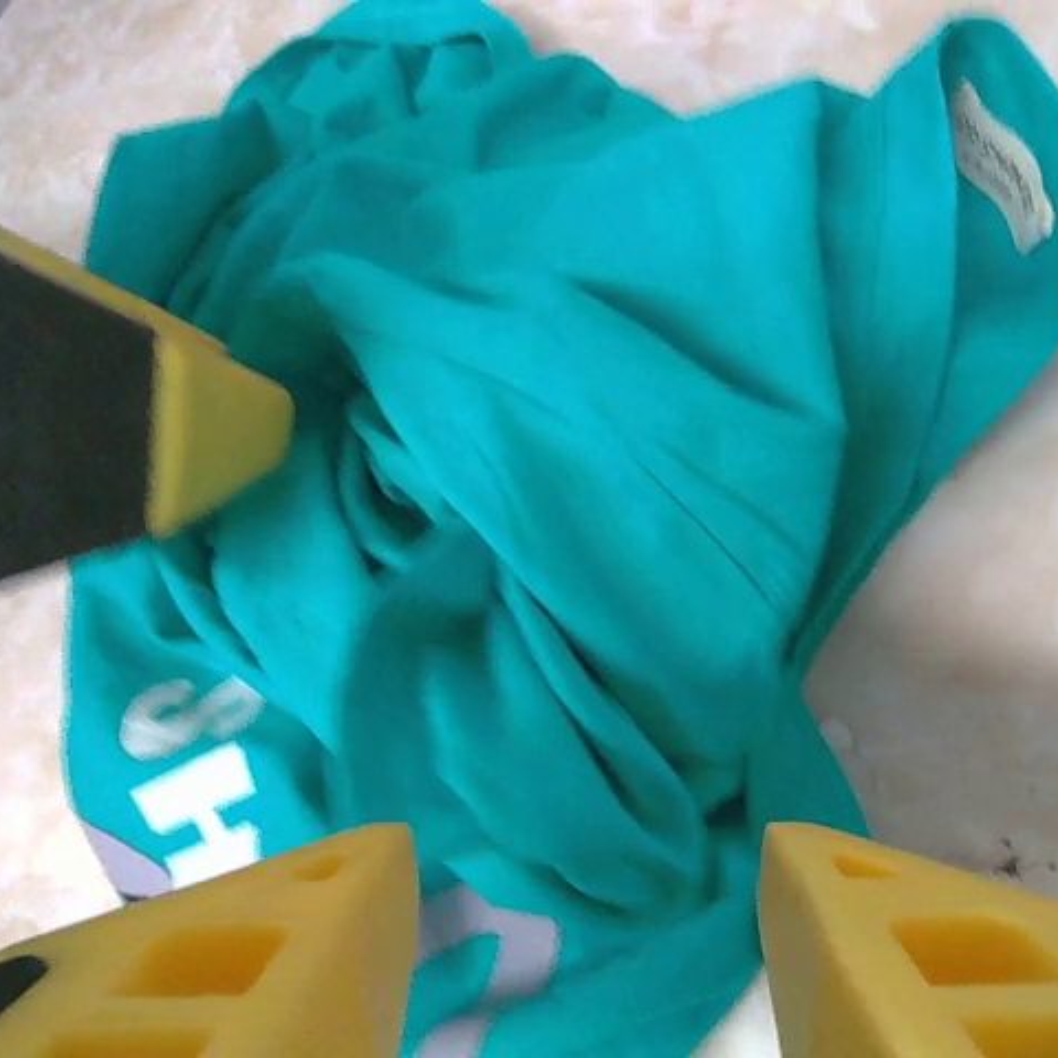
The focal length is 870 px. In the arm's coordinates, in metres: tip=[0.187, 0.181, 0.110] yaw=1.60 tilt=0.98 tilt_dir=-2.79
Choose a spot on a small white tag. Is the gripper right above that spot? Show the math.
Small white tag: at (997, 164)
Spot straight below the gripper: (800, 912)
Gap right in the image ≈ 0.070 m
Gap up in the image ≈ 0.155 m
Image right, in the arm's axes = (cos(yaw), sin(yaw)) = (cos(1.60), sin(1.60)) = (-0.029, 1.000)
Image up, in the arm's axes = (-sin(yaw), cos(yaw)) = (-1.000, -0.029)
Move = gap right · image right + gap up · image up = 0.070 · (-0.029, 1.000) + 0.155 · (-1.000, -0.029) = (-0.157, 0.066) m
New position = tip + move = (0.187, 0.181) + (-0.157, 0.066) = (0.030, 0.247) m
Length of the move = √((-0.157)² + 0.066²) = 0.170 m
Lined up (within 0.02 m)? 0.170 ≥ 0.02, so no
